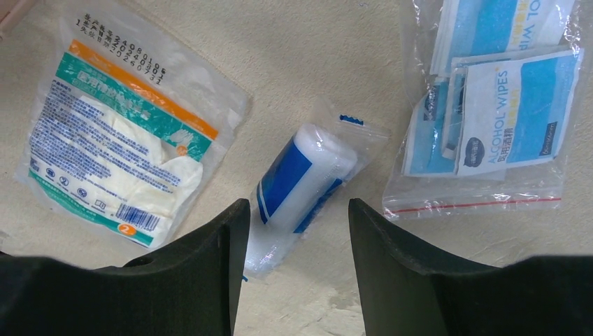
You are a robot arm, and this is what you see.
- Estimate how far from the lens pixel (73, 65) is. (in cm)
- approx. 14.9 centimeters
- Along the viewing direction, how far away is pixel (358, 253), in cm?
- approx. 12.5 centimeters
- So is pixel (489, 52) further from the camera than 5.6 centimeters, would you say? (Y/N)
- Y
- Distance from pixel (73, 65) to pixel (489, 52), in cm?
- approx. 19.1 centimeters
